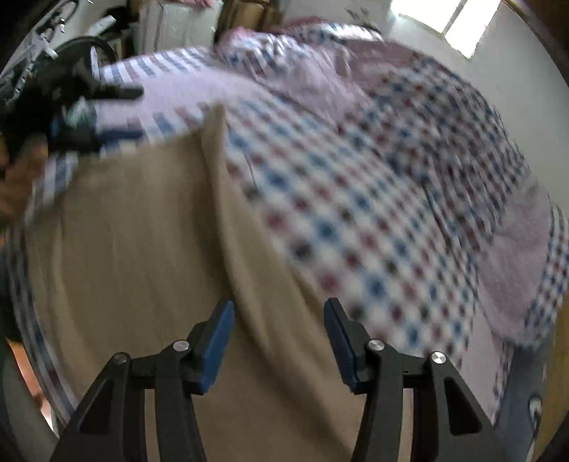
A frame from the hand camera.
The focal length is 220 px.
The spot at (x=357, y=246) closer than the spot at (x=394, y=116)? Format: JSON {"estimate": true}
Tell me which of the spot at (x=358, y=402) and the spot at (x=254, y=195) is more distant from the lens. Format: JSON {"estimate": "spot at (x=254, y=195)"}
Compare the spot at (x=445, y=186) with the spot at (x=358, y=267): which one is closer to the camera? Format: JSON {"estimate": "spot at (x=358, y=267)"}
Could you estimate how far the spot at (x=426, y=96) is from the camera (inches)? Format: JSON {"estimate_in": 18.0}
